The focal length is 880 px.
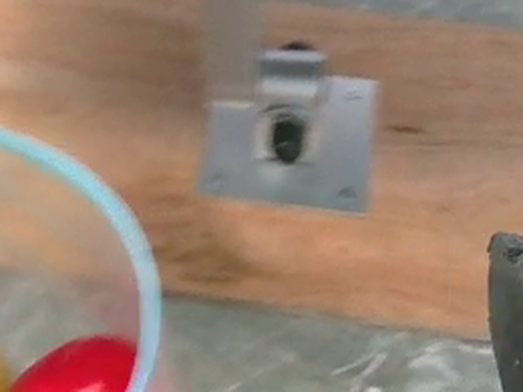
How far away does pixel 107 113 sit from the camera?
537 mm

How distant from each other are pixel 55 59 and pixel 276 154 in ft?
0.577

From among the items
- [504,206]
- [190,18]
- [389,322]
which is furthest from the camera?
[190,18]

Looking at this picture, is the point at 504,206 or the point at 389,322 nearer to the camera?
the point at 389,322

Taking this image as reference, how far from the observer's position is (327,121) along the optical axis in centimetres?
53.4

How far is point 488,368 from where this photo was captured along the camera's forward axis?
469 millimetres

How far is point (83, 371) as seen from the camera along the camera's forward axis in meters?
0.329

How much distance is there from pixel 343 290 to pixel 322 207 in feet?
0.167

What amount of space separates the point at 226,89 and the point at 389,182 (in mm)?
115

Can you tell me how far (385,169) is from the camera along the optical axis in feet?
1.704

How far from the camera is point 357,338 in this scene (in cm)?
47.6

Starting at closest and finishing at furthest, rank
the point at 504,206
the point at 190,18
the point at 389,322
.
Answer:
the point at 389,322 < the point at 504,206 < the point at 190,18

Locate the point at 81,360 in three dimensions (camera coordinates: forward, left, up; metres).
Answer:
(0.332, 0.068, -0.062)

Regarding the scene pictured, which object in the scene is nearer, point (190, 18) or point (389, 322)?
point (389, 322)

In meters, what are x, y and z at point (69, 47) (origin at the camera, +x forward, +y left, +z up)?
(0.565, 0.126, 0.097)

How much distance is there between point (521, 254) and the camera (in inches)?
5.21

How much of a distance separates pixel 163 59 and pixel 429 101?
0.564 feet

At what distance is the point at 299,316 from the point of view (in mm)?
482

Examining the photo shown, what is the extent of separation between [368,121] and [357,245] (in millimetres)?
86

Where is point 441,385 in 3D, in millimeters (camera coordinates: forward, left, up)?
(463, -94, -98)

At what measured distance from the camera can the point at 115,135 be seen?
0.528 m

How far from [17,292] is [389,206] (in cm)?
21.4
